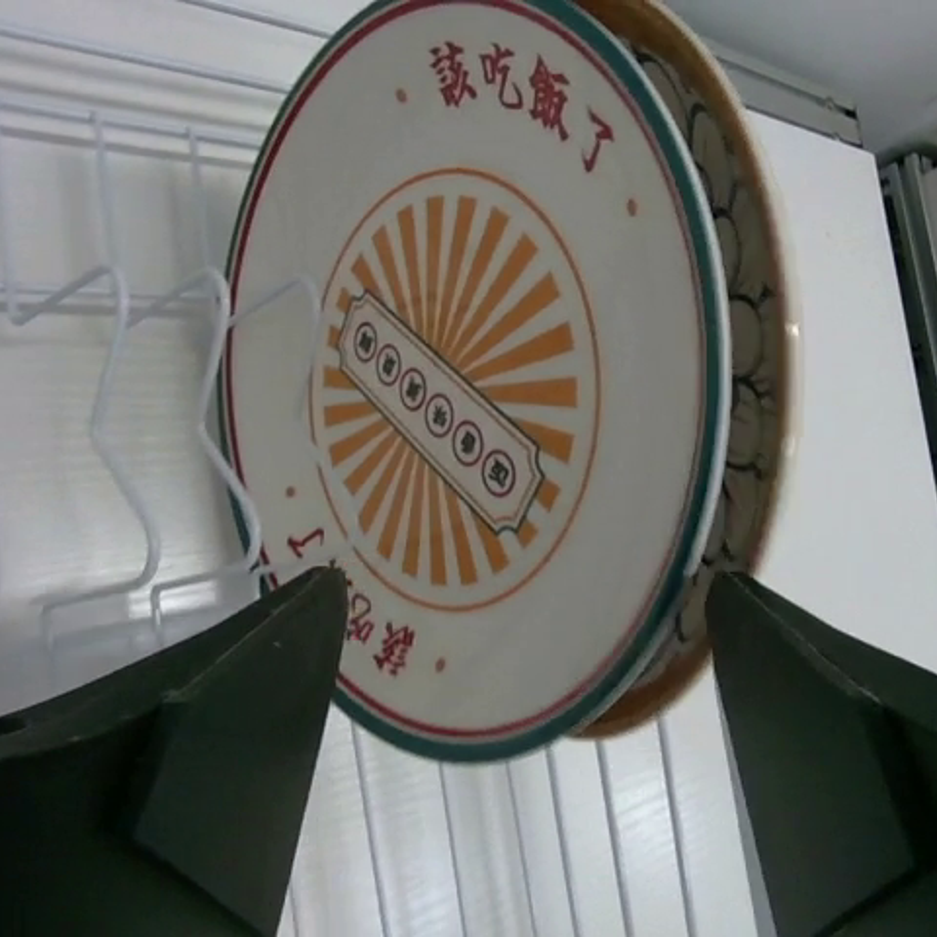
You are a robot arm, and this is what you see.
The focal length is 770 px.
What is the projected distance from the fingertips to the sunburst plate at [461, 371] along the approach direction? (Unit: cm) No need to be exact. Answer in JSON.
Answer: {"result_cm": 7}
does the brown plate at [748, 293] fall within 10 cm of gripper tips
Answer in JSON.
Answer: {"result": true}
